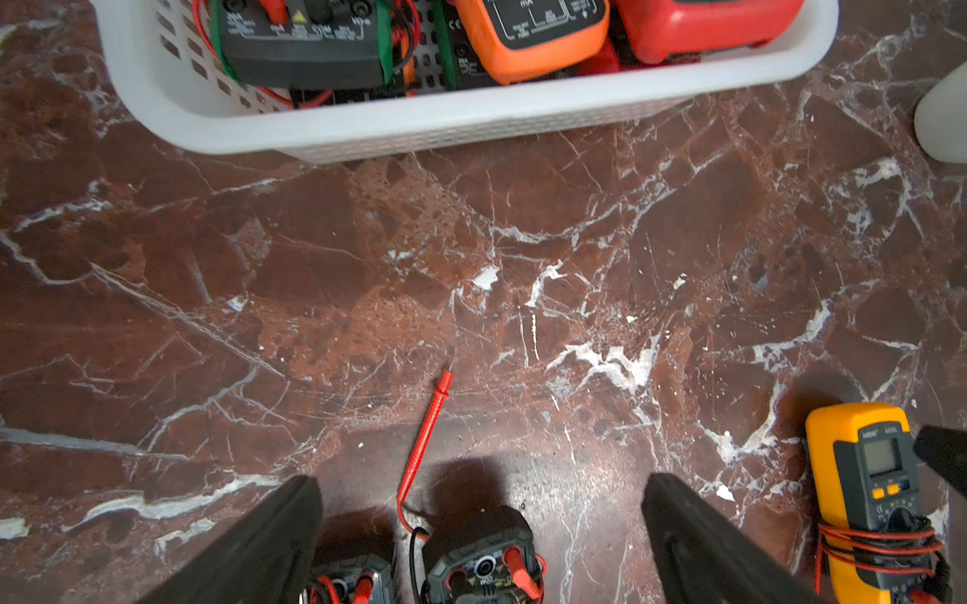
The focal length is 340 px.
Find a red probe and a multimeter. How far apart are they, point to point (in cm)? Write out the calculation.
Red probe: pixel (441, 393), depth ≈ 23.5 cm
Multimeter: pixel (532, 39), depth ≈ 18.0 cm
Offset in the image plane ≈ 19.8 cm
Depth offset = 23.5 - 18.0 = 5.5 cm
Total distance = √(offset in the image plane² + depth offset²) = √(19.8² + 5.5²) = 20.5 cm
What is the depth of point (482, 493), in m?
0.24
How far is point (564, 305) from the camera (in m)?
0.26
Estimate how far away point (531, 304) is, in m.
0.26
